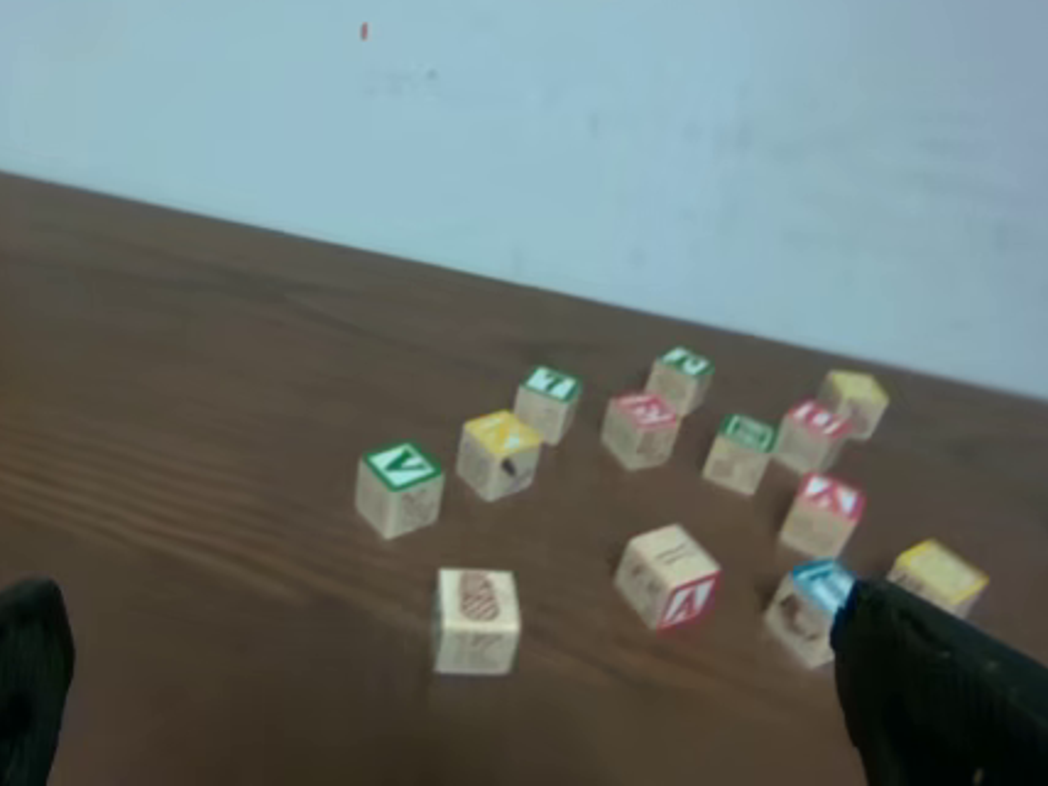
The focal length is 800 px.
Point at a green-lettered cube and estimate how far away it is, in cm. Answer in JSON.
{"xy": [400, 481], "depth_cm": 36.9}
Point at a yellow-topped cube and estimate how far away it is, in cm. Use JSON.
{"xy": [934, 574], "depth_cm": 36.6}
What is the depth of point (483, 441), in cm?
40.4
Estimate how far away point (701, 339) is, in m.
0.60
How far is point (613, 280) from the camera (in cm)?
62.8
